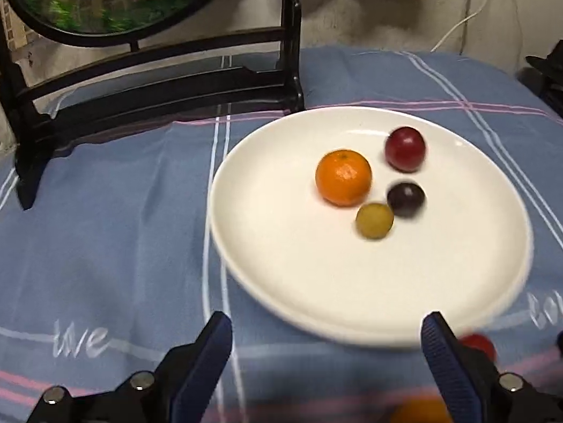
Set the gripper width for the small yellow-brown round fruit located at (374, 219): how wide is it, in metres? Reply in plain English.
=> The small yellow-brown round fruit located at (374, 219): about 0.028 metres.
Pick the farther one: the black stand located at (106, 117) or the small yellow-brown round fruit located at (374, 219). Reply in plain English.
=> The black stand, by depth.
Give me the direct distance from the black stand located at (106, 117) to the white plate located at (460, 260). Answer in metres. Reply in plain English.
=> Close to 0.397 metres.
